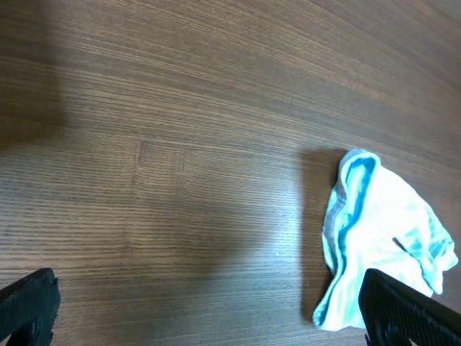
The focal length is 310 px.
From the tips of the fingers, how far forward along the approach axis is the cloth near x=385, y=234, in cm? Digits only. 22.2
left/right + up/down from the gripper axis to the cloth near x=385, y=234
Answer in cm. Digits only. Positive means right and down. (20.2, 14.9)
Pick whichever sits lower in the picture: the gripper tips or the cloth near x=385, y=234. the gripper tips
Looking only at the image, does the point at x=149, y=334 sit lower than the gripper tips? yes
